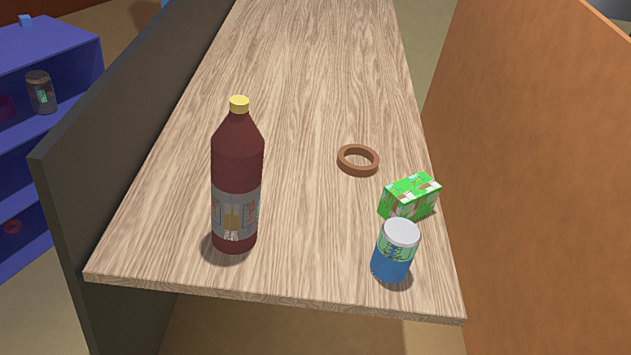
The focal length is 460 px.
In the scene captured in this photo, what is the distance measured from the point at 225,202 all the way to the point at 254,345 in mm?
889

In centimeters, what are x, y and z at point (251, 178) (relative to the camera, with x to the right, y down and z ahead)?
(-10.5, 0.2, 76.1)

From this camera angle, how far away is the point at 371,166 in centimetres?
109.7

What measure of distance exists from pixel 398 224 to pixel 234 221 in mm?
294

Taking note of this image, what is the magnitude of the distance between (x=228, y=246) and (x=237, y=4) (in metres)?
1.300

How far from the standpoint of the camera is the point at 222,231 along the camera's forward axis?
832 millimetres

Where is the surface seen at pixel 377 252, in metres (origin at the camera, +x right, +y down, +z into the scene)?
(0.114, 0.138, 0.842)

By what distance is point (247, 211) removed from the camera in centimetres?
80.6

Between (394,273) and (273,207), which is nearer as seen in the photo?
(394,273)

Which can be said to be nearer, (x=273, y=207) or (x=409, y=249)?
(x=409, y=249)

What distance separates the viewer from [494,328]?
1.413 metres

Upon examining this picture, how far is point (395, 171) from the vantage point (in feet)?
3.722

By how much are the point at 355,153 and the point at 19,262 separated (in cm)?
127.8

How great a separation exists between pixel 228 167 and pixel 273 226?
240 millimetres

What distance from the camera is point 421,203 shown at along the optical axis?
97.6cm

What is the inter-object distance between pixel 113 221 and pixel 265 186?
1.039ft

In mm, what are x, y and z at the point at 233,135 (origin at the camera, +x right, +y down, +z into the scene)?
(-128, -65, 712)

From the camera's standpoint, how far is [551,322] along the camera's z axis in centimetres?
112.3

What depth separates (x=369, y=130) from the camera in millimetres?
1260

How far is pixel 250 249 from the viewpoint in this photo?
34.73 inches
